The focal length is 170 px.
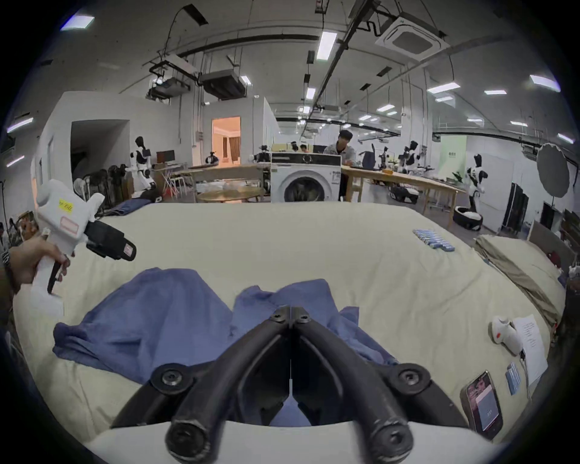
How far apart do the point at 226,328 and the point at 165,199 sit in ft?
13.875

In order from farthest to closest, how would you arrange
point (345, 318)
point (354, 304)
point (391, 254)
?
point (391, 254) → point (354, 304) → point (345, 318)

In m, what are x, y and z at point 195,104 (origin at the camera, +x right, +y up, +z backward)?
(-3.294, 4.445, -4.284)

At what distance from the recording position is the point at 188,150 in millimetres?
4833

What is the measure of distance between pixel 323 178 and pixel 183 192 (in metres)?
3.995

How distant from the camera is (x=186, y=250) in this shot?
0.445 metres

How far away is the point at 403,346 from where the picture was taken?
0.655 ft

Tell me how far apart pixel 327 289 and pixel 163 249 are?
0.483m

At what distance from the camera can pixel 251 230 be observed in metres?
0.584

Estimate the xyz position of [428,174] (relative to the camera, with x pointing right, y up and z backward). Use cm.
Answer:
(346.9, 144.9, -324.3)

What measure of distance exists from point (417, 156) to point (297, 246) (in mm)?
4257

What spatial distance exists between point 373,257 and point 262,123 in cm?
637.5

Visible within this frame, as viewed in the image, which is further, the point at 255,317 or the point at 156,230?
the point at 156,230

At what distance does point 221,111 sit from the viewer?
16.105ft

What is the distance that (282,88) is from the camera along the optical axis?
6.611m

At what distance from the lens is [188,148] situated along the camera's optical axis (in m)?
4.804

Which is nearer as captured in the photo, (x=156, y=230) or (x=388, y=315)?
(x=388, y=315)

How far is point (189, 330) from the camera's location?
22.6 cm

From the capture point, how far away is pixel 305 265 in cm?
40.8

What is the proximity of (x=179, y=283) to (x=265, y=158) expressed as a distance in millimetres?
2641

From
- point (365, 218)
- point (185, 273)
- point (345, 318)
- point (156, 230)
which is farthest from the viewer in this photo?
point (365, 218)

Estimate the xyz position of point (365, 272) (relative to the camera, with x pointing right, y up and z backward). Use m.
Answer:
(0.180, -0.096, -0.380)

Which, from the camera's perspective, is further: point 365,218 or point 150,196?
point 150,196
